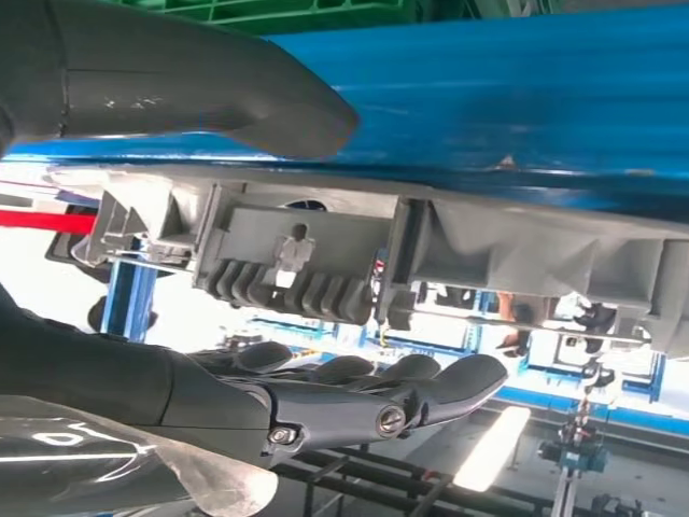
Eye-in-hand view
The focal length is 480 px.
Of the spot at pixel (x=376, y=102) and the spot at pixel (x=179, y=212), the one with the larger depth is the spot at pixel (x=179, y=212).
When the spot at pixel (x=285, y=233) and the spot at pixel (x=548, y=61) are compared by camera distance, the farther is the spot at pixel (x=285, y=233).
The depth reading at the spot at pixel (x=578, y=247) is 0.139 m.
